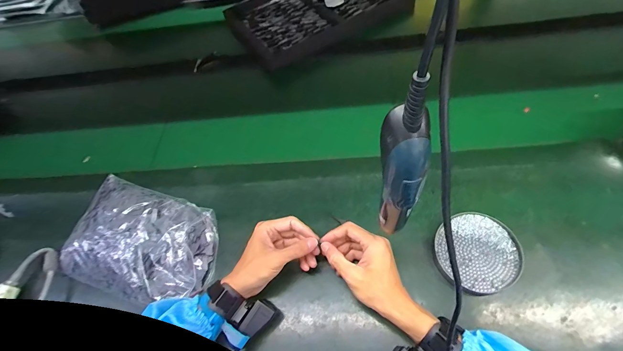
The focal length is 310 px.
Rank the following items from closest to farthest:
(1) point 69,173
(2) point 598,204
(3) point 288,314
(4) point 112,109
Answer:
1. (3) point 288,314
2. (2) point 598,204
3. (1) point 69,173
4. (4) point 112,109

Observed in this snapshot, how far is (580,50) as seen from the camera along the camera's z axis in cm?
64.2

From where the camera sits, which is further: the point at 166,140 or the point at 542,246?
the point at 166,140

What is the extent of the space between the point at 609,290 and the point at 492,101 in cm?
35.4

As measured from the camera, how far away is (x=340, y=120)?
557 millimetres

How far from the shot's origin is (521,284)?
414 mm

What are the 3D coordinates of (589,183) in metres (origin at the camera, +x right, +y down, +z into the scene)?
(0.433, 0.012, 0.482)

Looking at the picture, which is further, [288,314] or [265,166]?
[265,166]

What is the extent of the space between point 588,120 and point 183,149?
0.743 metres

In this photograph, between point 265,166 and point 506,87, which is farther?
point 506,87

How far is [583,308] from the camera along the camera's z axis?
395mm

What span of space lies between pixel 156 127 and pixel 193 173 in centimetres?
16.0

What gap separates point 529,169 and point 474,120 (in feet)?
0.454

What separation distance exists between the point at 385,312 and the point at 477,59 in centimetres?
63.1

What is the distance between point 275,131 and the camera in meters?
0.606

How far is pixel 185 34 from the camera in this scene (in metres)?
0.850

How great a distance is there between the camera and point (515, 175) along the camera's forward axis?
1.651 feet

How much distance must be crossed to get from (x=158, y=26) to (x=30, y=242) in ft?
1.940

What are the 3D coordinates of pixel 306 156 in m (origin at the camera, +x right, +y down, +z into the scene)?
(-0.010, -0.036, 0.578)

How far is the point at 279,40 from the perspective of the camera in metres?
0.715

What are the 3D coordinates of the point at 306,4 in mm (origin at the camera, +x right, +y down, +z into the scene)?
(-14, -446, 807)

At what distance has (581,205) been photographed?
464 millimetres

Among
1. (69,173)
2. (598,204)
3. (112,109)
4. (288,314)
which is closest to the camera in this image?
(288,314)
